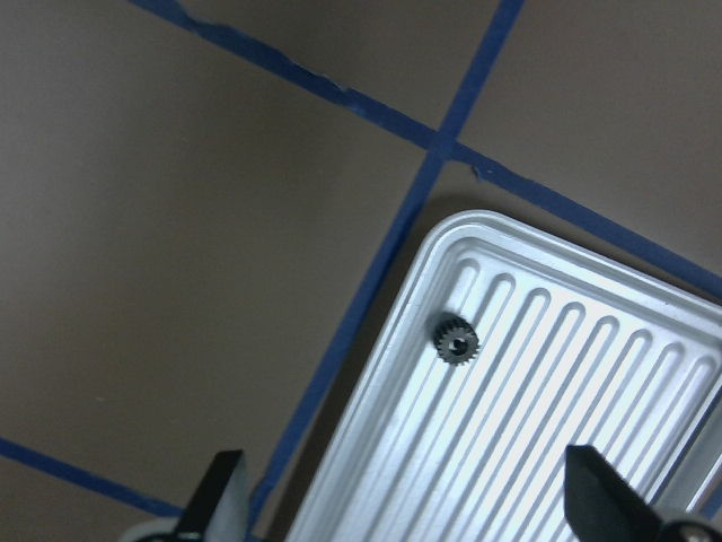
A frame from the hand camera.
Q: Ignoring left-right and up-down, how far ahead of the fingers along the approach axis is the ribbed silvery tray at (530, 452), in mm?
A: 121mm
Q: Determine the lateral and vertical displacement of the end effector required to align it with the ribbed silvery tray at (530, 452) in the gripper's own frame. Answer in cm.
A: 8cm right, then 5cm down
